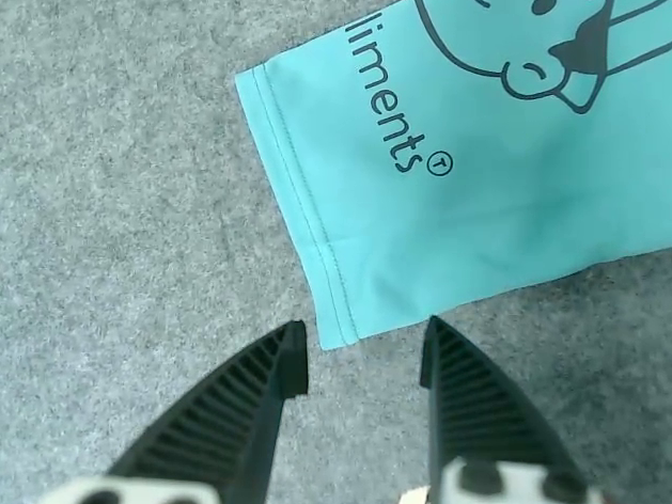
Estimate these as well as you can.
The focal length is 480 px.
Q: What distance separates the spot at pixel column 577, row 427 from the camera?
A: Somewhere near 23.1 centimeters.
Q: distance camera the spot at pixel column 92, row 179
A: I'd estimate 24.5 centimeters.
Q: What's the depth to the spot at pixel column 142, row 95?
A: 23.6 centimeters, roughly.
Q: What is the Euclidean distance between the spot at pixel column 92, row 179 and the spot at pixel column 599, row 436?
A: 27.5 centimeters or so.
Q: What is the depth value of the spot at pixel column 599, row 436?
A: 23.0 centimeters, roughly.
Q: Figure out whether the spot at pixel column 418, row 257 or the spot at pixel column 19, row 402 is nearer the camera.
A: The spot at pixel column 418, row 257 sits closer.
